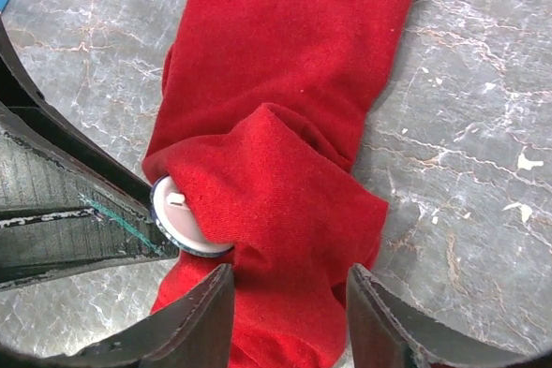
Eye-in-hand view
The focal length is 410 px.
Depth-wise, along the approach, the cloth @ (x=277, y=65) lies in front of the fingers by 0.127 meters.
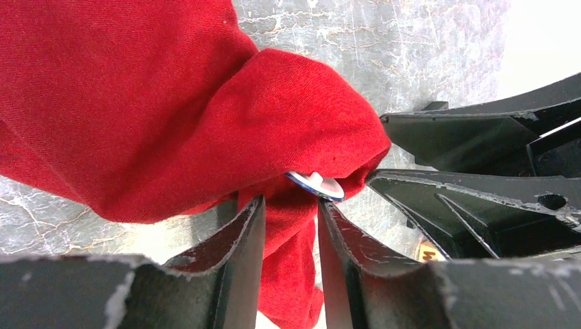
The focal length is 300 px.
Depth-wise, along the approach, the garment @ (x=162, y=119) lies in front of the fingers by 0.019 meters.
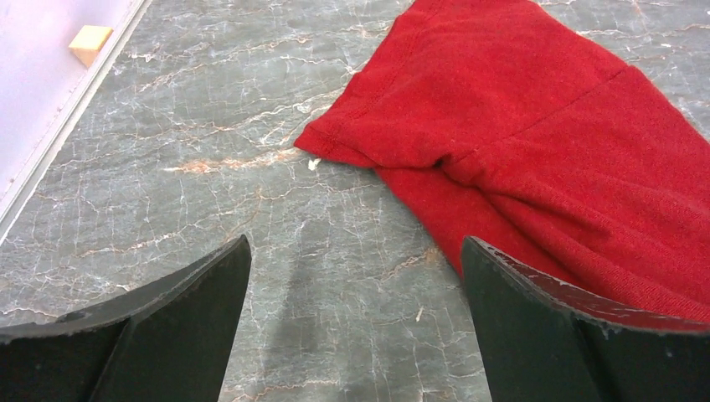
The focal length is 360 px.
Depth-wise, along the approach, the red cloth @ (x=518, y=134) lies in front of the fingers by 0.060 meters.
